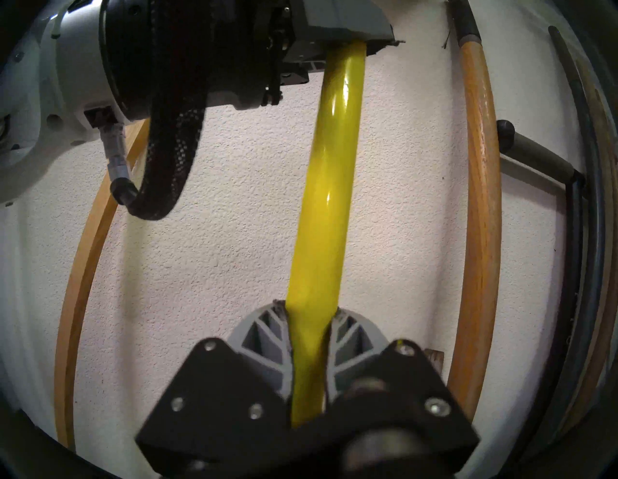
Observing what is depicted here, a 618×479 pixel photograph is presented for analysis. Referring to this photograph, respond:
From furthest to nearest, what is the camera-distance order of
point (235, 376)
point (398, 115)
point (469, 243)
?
1. point (398, 115)
2. point (469, 243)
3. point (235, 376)

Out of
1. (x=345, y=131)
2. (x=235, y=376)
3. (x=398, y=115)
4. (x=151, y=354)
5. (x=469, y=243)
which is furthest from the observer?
(x=398, y=115)

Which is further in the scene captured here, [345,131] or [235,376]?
[345,131]

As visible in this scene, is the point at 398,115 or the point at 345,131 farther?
the point at 398,115

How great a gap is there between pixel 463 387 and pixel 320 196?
227 millimetres

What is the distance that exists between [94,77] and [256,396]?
132 mm

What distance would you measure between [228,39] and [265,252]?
21.2cm

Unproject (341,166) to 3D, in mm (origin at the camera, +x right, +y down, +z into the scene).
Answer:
(17, -32, 109)

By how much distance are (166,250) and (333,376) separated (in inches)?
10.54

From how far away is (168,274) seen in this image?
0.875ft

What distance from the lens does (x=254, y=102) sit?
0.426 feet

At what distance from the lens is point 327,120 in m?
0.11

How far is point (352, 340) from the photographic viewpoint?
0.09 m

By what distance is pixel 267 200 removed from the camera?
28.0 cm

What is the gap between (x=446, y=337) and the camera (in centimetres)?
27.2

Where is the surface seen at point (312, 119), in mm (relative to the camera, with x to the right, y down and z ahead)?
(9, -147, 291)

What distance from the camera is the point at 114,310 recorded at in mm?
259

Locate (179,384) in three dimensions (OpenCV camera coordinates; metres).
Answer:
(-0.036, 0.043, 0.060)

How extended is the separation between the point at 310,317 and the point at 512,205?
0.35 m

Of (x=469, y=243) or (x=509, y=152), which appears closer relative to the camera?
(x=469, y=243)

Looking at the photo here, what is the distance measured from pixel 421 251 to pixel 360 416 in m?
0.27

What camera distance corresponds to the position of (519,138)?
25.3 cm

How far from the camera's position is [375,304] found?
27.3cm
